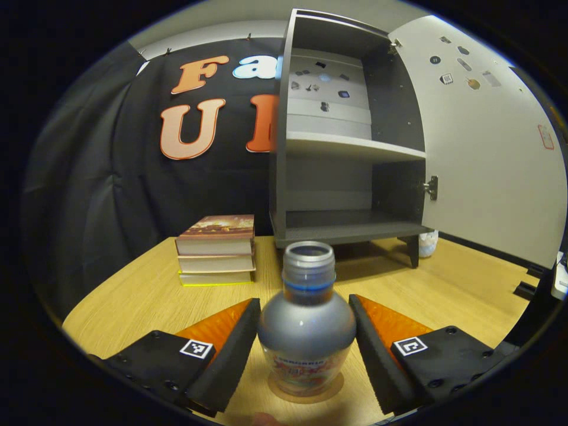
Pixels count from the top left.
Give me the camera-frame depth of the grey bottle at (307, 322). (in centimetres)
8.5 centimetres.
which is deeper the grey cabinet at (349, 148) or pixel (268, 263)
Pixel (268, 263).
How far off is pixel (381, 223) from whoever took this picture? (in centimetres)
42.8 centimetres.
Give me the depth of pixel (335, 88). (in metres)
0.548 metres.
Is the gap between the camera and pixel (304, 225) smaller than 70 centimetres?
Yes.
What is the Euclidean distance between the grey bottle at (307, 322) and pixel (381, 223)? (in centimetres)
41.5 centimetres.
